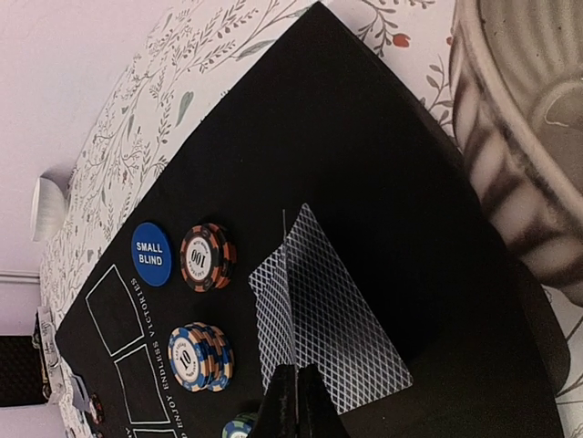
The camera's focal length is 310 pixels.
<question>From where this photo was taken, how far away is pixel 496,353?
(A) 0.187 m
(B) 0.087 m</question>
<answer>B</answer>
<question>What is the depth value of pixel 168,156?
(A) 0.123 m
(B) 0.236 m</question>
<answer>B</answer>
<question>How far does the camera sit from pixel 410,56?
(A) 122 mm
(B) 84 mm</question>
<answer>A</answer>
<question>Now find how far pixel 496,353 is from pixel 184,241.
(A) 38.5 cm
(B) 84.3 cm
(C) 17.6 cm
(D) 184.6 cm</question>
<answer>C</answer>
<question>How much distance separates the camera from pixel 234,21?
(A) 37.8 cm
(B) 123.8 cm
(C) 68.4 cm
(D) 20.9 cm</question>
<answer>D</answer>
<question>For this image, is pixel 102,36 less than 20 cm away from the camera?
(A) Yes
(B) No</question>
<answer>B</answer>
